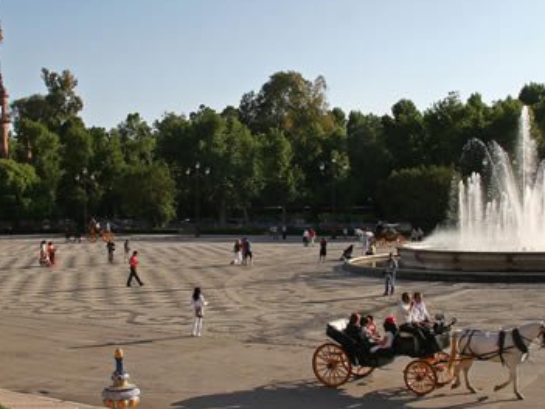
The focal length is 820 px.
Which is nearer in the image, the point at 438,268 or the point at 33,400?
the point at 33,400

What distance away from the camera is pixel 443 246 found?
40043mm

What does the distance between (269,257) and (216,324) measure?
2439 centimetres

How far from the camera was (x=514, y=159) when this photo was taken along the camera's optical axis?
233 feet

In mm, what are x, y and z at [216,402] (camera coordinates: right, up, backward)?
(-942, -3338, -13935)

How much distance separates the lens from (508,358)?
1340 cm

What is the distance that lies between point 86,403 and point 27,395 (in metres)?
1.34

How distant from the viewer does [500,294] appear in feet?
88.8

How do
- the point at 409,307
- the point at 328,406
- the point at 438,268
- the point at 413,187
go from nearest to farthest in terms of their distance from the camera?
the point at 328,406
the point at 409,307
the point at 438,268
the point at 413,187

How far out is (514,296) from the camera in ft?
87.0

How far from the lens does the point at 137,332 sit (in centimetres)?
2151

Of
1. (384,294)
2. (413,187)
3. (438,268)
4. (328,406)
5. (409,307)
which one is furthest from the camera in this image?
(413,187)

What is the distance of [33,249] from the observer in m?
60.0

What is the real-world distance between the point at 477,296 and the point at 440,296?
1.20 m

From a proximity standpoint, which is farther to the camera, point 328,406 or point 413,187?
point 413,187

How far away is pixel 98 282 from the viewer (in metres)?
34.9

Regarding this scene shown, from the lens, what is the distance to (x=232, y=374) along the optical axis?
16128mm

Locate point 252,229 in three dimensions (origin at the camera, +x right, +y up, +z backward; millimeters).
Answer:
(-1914, -2382, -78527)

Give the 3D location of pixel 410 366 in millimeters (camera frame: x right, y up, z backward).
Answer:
(2365, -2760, -14000)

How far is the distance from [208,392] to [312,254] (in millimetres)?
34343

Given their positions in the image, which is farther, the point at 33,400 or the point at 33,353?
the point at 33,353

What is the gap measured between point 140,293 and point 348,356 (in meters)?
17.0

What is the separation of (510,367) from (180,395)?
5647mm
